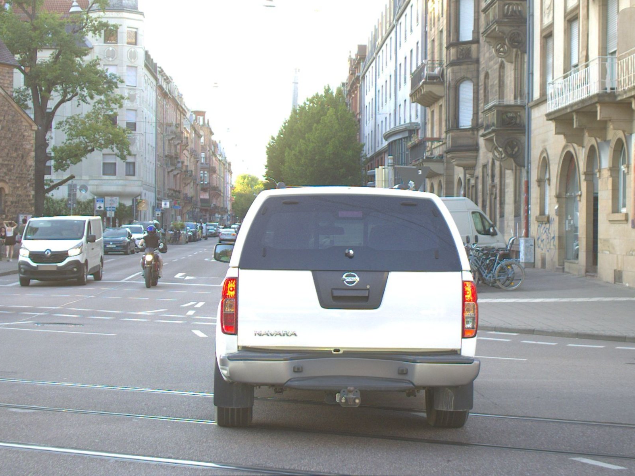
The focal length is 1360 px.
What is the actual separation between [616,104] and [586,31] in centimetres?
822

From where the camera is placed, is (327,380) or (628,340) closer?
(327,380)

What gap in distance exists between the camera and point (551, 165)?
43277 millimetres

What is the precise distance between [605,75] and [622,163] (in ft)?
11.4

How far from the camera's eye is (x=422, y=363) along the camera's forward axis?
29.1 feet

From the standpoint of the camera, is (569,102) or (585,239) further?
(585,239)

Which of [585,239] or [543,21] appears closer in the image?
[585,239]

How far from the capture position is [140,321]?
23424 millimetres

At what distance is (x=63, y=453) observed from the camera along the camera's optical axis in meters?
9.13

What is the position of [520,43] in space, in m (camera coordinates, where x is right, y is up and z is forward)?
(6.83, 6.50, 45.73)

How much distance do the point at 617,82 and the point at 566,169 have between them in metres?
9.40

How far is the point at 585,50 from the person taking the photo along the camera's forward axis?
39864 mm

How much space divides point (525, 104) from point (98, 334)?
28.4 meters

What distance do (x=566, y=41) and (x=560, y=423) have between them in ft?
105

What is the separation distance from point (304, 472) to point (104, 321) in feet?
49.5

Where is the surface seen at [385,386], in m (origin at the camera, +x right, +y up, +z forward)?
(0.44, -0.95, 8.79)

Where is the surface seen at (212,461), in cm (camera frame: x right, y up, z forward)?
(-69, -145, 887)

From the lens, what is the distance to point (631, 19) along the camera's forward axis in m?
31.9

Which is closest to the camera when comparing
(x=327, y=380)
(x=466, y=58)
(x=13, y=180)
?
(x=327, y=380)

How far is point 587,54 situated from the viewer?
1557 inches

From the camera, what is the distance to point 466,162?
2271 inches

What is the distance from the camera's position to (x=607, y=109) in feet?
110

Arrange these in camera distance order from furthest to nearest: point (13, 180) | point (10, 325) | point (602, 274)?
1. point (13, 180)
2. point (602, 274)
3. point (10, 325)
